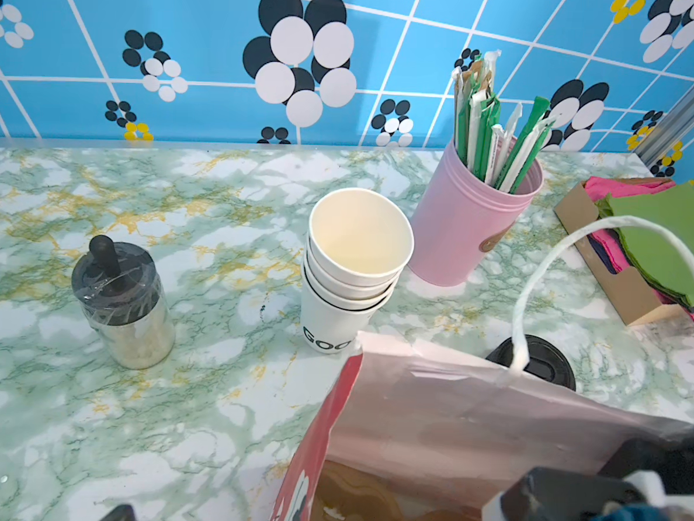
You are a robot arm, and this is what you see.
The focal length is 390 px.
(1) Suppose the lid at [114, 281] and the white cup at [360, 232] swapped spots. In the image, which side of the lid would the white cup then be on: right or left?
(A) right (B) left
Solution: (B)
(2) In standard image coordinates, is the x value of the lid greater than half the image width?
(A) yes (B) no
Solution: (B)
